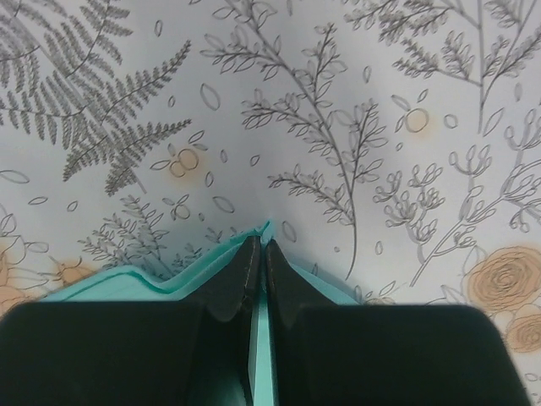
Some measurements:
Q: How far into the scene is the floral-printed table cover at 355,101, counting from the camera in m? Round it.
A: Approximately 0.13 m.
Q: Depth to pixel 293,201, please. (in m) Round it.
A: Maybe 0.14 m.
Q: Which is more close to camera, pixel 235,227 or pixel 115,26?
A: Pixel 115,26 is the nearer one.
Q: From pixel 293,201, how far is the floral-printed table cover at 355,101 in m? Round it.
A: Roughly 0.05 m in a straight line.
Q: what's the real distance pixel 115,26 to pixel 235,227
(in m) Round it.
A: It comes to 0.09 m.
